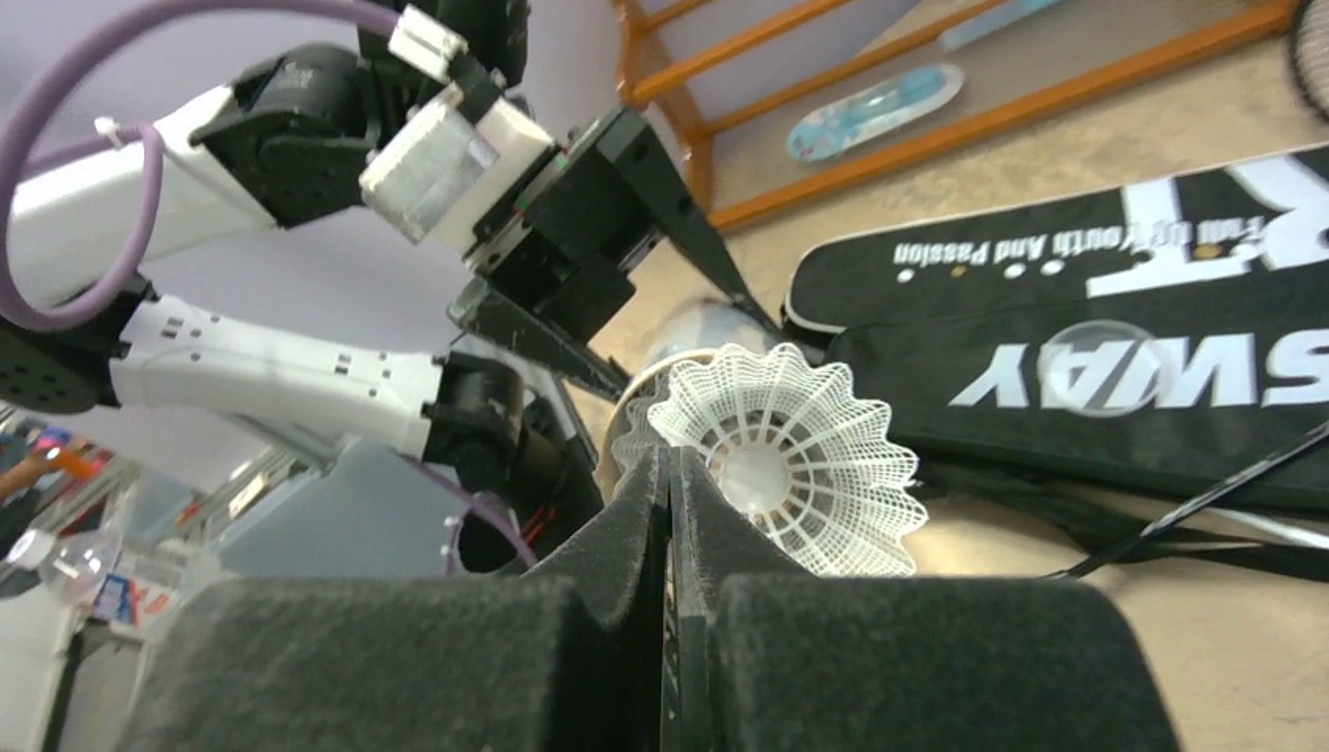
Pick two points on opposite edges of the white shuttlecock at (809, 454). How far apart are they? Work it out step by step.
True size ≈ 6.5 cm
Edge pixels: (710, 361), (900, 539)
Size in the image = √((900 − 710)² + (539 − 361)²) = 260 px
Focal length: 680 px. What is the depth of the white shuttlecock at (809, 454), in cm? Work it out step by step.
Distance from the camera = focal length × true size ÷ size in the image = 680 × 6.5 ÷ 260 = 17.0 cm
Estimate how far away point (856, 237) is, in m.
0.57
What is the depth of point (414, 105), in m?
0.32
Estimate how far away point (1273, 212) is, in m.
0.42
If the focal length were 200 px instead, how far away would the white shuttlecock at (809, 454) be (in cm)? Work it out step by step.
Distance from the camera = focal length × true size ÷ size in the image = 200 × 6.5 ÷ 260 = 5.0 cm
